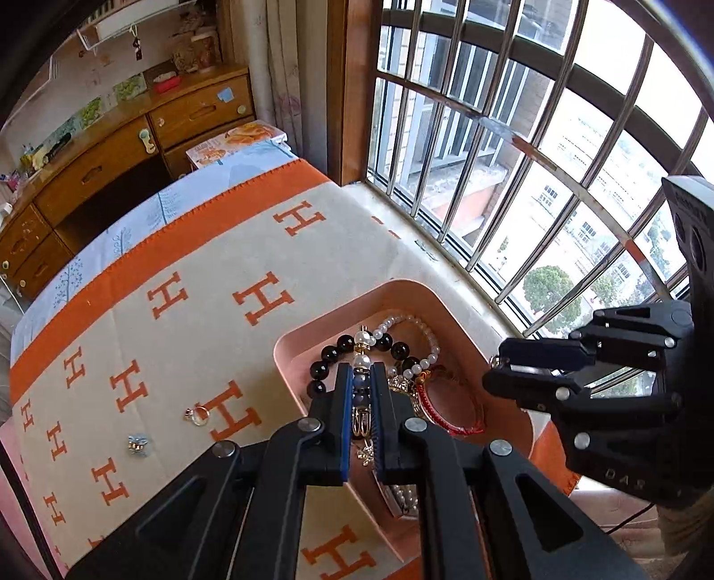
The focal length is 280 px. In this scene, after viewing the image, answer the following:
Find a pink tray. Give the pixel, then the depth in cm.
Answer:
[308,330], 19.8 cm

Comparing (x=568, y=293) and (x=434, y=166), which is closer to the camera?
(x=568, y=293)

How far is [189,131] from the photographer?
2.061 feet

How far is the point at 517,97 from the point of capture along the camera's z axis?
32.8 centimetres

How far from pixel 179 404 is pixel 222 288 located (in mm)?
122

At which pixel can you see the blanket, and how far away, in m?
(201, 268), 0.265 m

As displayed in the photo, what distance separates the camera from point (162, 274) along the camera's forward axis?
259 mm

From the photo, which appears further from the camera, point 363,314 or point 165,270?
point 165,270

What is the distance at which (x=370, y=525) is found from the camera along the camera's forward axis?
0.159m

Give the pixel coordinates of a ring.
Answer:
(199, 415)

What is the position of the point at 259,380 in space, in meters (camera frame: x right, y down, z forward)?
(-0.080, 0.065, 0.213)

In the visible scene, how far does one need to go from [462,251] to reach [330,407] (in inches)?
28.50

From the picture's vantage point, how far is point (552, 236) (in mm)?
425

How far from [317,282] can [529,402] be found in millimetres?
207

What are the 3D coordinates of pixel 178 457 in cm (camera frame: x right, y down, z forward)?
(-15.2, 13.3, 17.2)

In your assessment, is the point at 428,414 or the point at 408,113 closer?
the point at 428,414

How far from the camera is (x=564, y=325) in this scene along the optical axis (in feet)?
1.636

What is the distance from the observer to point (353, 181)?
0.886 metres

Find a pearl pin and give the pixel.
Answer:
(363, 357)

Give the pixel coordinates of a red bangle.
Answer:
(451, 411)

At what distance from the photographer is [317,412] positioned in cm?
8.4

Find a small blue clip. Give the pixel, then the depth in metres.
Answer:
[139,444], 0.167 metres

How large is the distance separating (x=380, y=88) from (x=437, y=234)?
46.6 centimetres
